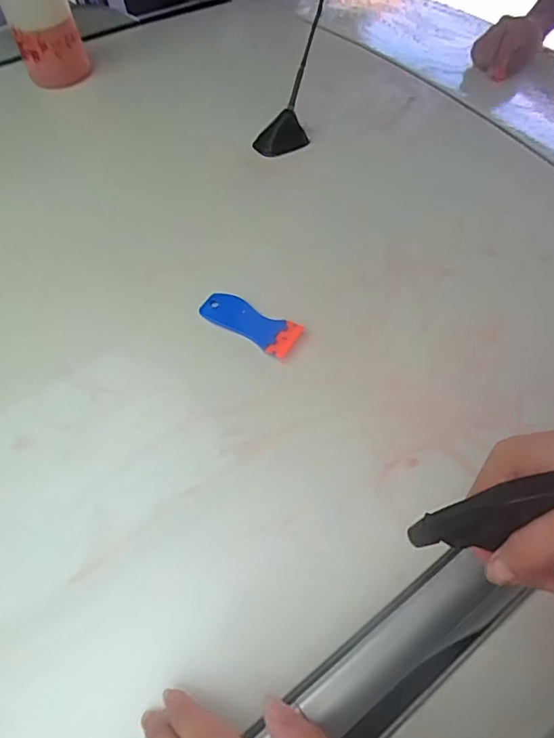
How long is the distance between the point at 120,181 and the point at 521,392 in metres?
0.99

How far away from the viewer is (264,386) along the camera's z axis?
1.510 feet

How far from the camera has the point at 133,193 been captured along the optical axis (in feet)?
3.83

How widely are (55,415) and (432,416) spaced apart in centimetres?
31.7

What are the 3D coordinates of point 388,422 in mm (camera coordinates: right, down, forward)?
(93, 45, 449)

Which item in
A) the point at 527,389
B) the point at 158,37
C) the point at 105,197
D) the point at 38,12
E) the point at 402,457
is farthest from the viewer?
the point at 105,197

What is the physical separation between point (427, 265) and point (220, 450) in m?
0.28

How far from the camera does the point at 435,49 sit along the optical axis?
824 millimetres

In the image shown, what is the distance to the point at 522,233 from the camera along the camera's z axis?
56.6 cm

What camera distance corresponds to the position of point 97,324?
4.114ft

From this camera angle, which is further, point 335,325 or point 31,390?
point 31,390

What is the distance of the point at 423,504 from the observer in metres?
0.42

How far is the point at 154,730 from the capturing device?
0.32m

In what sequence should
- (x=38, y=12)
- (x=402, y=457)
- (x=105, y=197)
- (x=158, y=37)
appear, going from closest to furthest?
(x=402, y=457)
(x=38, y=12)
(x=158, y=37)
(x=105, y=197)

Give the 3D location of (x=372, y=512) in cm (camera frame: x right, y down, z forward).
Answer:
(7.4, 11.2, 41.6)

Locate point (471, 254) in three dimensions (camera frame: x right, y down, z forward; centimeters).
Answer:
(20.0, -11.7, 55.1)

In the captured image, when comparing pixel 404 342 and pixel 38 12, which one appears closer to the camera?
pixel 404 342

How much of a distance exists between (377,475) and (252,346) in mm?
156

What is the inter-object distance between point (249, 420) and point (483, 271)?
0.29 m

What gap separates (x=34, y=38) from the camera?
0.70 m

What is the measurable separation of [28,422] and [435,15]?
0.91m

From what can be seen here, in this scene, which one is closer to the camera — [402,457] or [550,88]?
[402,457]

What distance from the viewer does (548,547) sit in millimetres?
265
